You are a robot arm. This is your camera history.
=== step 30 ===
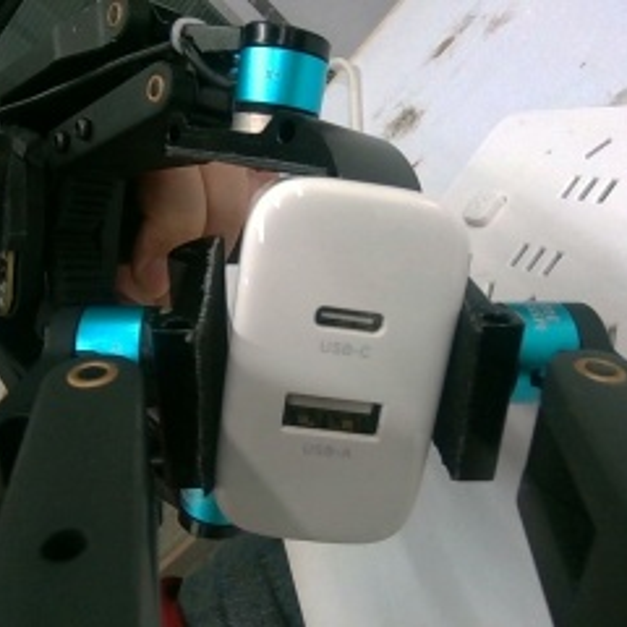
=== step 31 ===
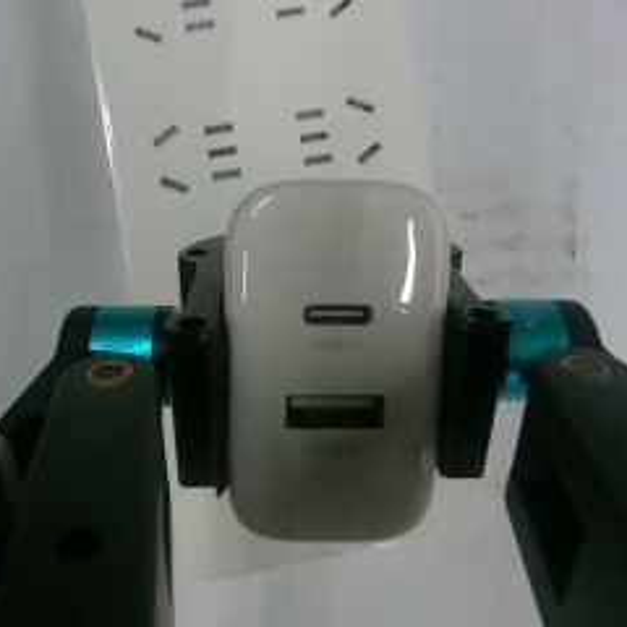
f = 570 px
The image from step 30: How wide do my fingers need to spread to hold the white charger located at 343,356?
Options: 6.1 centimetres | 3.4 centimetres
3.4 centimetres
